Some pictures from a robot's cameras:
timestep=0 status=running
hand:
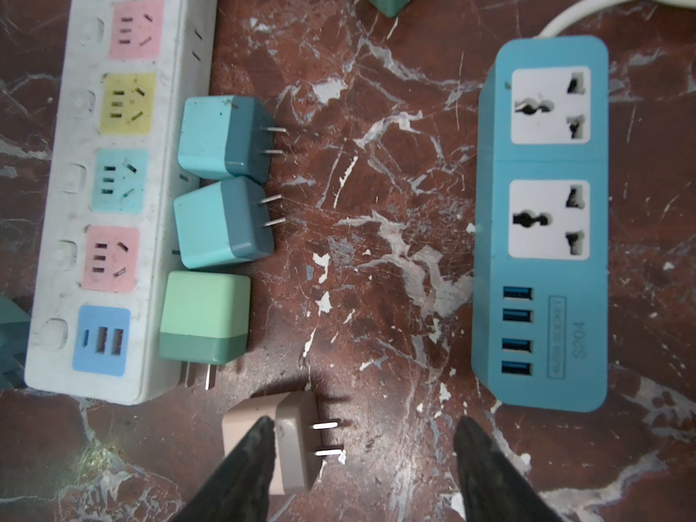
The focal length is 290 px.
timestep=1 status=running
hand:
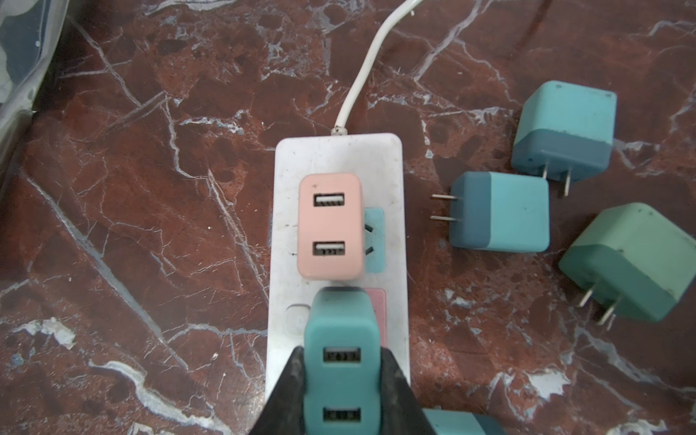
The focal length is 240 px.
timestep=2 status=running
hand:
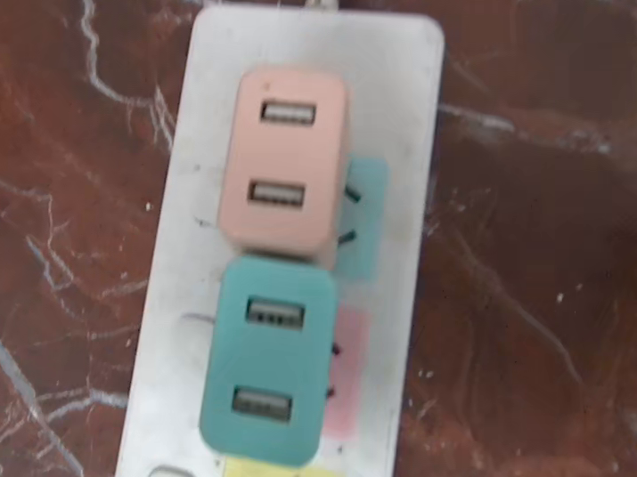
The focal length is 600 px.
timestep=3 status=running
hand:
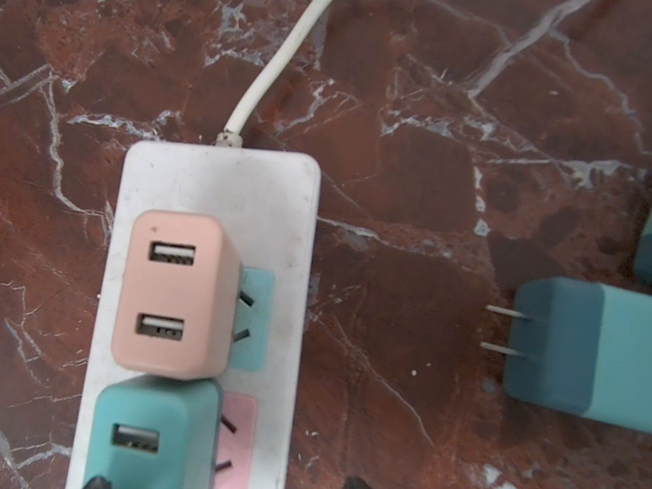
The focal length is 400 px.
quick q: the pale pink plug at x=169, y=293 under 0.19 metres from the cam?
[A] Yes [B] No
A
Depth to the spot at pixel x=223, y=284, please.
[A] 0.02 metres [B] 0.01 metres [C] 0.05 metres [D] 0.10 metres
D
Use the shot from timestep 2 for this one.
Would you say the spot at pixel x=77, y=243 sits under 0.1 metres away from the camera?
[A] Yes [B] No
B
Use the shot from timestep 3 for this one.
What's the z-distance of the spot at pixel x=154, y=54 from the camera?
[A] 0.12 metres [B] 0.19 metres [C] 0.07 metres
B
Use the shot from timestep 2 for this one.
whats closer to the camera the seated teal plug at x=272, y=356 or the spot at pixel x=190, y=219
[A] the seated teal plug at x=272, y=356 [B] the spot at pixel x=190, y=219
A
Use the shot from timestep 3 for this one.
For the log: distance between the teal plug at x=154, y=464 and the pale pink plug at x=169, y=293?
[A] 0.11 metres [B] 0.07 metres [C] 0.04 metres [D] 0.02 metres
C
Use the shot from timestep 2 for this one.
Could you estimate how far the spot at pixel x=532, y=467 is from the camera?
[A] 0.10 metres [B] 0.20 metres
B
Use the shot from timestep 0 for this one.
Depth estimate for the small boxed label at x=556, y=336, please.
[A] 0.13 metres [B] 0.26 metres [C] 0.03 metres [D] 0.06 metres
A
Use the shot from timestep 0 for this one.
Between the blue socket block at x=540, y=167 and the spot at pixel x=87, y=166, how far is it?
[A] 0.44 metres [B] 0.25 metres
B
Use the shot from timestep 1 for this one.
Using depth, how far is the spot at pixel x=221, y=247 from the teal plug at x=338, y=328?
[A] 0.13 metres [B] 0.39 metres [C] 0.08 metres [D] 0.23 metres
A
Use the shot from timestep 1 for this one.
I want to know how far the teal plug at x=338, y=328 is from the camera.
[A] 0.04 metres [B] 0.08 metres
B
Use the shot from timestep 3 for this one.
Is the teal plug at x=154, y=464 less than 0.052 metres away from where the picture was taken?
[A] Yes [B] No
B
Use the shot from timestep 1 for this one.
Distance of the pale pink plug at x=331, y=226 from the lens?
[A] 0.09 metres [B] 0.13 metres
A
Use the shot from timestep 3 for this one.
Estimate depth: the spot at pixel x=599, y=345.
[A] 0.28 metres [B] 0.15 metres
B
